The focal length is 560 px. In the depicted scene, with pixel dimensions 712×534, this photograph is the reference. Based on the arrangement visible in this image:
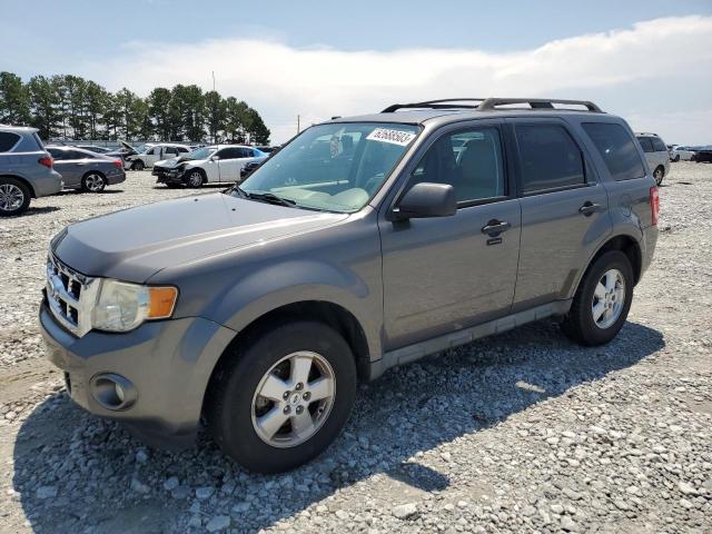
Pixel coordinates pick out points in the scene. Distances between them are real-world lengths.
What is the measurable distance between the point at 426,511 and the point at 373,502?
0.26 meters

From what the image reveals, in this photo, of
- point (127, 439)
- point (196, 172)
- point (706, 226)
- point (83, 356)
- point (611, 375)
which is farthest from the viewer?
point (196, 172)

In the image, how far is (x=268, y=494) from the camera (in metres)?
2.73

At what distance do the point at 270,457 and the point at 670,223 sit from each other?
11.0m

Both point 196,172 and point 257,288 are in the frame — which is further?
point 196,172

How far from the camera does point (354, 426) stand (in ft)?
11.0

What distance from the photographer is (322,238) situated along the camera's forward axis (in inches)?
113

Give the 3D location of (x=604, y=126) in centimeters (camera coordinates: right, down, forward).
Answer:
(204, -116, 457)

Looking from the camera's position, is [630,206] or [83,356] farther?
[630,206]

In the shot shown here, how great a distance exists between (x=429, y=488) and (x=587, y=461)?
0.93 m

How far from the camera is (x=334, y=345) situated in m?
2.89

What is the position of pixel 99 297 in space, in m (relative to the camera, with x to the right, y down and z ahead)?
(-1.15, 0.14, 2.49)

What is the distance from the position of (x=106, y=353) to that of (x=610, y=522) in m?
2.42

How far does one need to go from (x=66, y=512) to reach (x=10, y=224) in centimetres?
954

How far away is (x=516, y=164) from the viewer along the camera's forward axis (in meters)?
3.82

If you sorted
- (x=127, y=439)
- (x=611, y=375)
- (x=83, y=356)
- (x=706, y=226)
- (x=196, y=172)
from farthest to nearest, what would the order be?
(x=196, y=172), (x=706, y=226), (x=611, y=375), (x=127, y=439), (x=83, y=356)

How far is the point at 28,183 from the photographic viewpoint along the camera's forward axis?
37.6 ft

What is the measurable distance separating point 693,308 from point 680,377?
195cm

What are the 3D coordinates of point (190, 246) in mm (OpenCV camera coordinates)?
(-783, -98, 2639)

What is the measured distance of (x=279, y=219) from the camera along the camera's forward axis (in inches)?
118

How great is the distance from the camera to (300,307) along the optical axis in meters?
2.89

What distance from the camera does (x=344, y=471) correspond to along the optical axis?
2.93 meters

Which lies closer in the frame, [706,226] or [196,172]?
[706,226]
